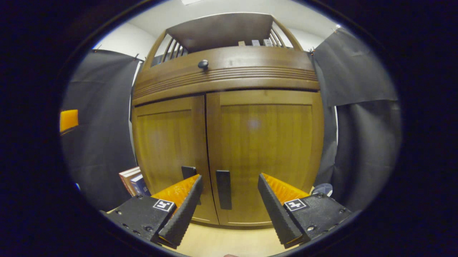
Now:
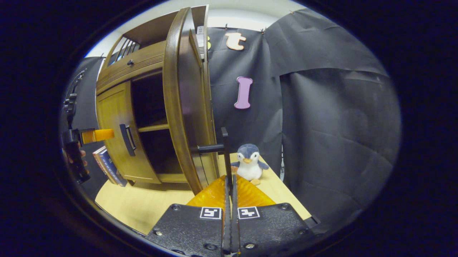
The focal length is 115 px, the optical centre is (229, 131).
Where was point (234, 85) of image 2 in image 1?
hidden
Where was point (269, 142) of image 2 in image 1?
[321, 174]
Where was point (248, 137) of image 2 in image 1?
hidden
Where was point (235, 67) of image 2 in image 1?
hidden
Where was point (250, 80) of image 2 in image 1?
hidden
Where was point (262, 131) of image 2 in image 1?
hidden
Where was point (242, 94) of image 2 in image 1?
hidden
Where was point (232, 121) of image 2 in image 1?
hidden
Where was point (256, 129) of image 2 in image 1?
hidden
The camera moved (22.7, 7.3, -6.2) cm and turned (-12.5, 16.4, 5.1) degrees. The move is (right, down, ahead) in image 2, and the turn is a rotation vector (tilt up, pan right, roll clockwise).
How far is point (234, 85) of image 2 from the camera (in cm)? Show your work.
In image 1: hidden, so can't triangulate
Depth by eye ≈ 90.4 cm
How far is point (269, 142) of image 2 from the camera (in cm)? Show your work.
In image 1: (321, 174)
Lens distortion: too large to triangulate
Depth by eye ≈ 106.5 cm
